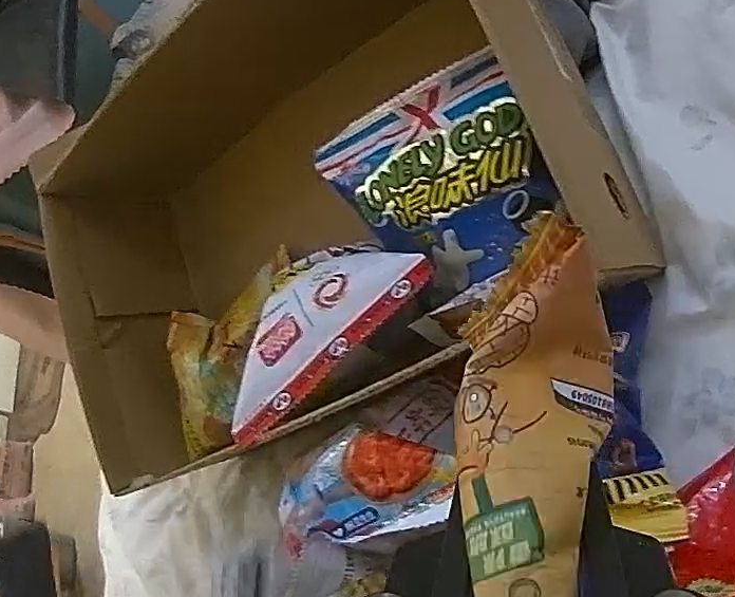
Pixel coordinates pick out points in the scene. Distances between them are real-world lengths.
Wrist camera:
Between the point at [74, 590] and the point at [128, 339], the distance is 161.4 cm.
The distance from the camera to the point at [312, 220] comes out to 35.4 cm.
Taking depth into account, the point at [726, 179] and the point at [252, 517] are 30.2 cm apart.
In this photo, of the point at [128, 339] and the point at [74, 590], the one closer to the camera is the point at [128, 339].
